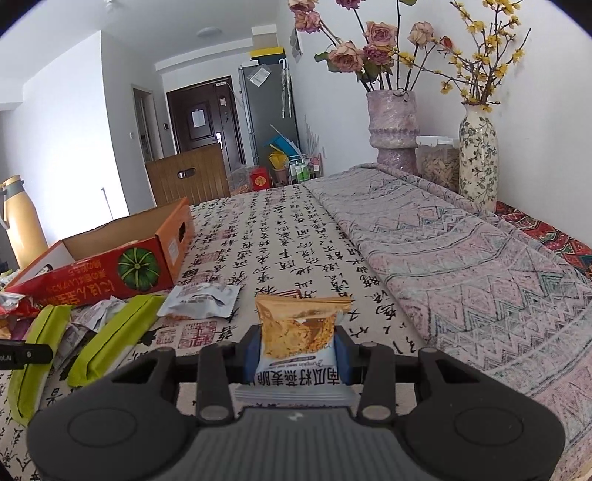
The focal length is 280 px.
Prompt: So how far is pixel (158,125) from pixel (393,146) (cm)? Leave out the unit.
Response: 422.2

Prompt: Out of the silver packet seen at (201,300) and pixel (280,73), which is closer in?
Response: silver packet seen at (201,300)

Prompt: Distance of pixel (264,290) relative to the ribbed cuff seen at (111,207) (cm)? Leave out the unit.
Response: No ribbed cuff visible

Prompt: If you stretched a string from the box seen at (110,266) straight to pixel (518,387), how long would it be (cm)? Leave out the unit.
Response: 40.8

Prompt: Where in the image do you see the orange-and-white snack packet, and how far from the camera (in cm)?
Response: (299,333), 13.2 cm

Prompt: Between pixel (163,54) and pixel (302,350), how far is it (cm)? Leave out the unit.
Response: 487.5

